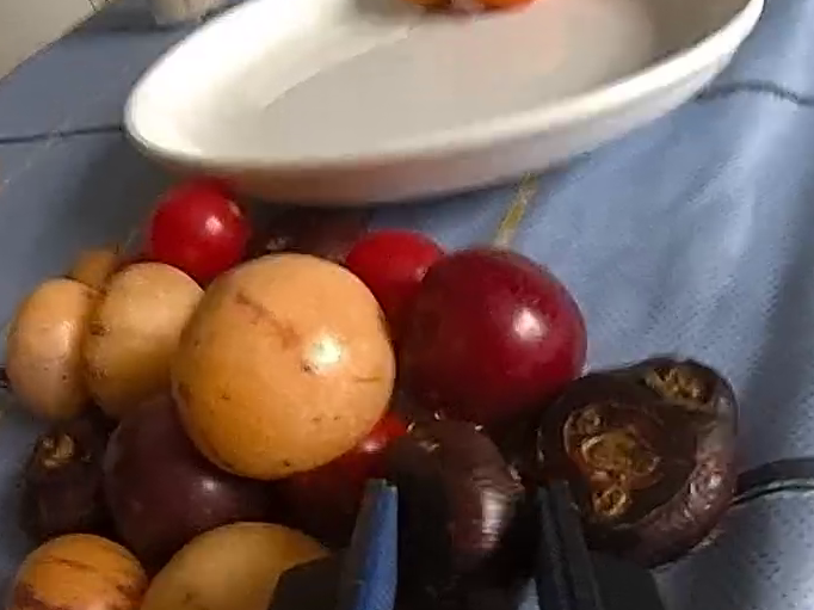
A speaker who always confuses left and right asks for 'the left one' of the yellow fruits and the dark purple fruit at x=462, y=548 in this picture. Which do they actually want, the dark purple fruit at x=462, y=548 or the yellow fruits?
the dark purple fruit
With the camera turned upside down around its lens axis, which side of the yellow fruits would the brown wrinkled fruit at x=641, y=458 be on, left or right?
left
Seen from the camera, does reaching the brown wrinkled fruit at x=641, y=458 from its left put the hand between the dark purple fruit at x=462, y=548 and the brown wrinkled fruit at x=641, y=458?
yes
